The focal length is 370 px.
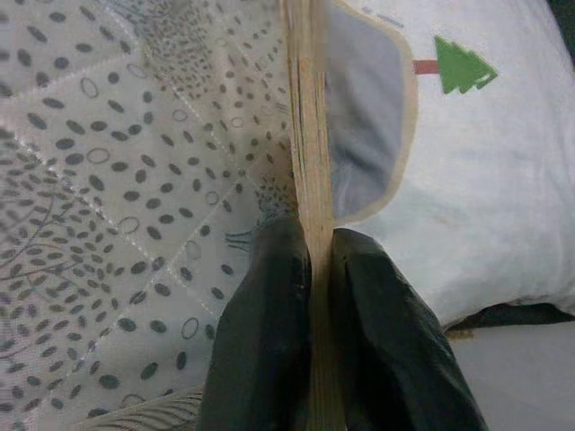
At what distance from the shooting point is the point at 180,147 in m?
0.204

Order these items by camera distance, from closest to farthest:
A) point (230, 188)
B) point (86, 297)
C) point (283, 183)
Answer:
point (86, 297), point (230, 188), point (283, 183)

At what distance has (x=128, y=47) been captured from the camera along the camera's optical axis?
0.663 feet

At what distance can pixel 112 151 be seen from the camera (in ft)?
0.578

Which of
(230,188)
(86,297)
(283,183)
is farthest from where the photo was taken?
(283,183)

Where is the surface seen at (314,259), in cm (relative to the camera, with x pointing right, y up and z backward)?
(0.6, -1.1, -8.9)

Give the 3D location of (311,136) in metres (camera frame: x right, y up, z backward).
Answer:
(0.006, 0.020, -0.095)

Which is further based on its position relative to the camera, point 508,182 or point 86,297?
point 508,182

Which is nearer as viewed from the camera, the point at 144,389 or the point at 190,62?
the point at 144,389

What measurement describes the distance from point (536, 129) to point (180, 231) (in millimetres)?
237

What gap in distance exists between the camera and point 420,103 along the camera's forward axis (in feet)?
0.796

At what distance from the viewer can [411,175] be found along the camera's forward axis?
0.238 m

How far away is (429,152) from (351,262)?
188 mm

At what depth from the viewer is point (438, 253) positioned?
0.233 metres

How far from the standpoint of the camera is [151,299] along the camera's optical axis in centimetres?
16.7

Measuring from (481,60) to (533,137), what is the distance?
0.203 ft

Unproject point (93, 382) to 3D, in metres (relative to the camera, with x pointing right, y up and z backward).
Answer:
(-0.077, -0.066, -0.142)

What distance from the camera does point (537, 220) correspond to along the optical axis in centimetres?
23.9

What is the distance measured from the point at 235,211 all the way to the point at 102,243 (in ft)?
0.253

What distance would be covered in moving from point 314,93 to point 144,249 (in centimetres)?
11.7

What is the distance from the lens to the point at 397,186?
0.243 meters

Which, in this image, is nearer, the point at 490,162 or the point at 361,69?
the point at 490,162

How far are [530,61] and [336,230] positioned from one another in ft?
0.810
